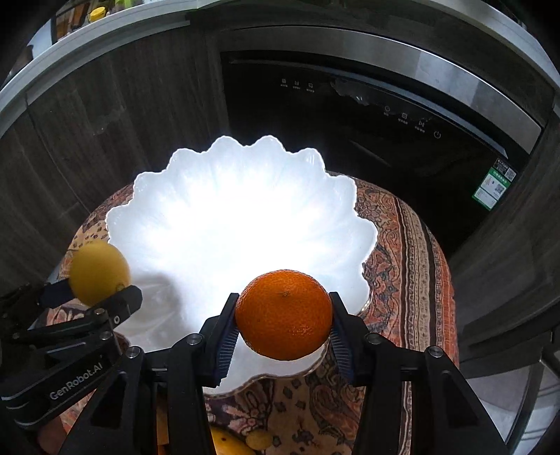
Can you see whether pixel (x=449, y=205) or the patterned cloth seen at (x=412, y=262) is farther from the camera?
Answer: Pixel (x=449, y=205)
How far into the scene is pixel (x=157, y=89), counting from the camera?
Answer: 30.2 centimeters
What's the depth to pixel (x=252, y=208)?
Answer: 25.9 centimeters
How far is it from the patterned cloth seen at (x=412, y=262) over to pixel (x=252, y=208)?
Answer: 20.9 centimeters
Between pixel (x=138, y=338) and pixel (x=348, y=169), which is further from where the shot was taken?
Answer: Pixel (x=348, y=169)
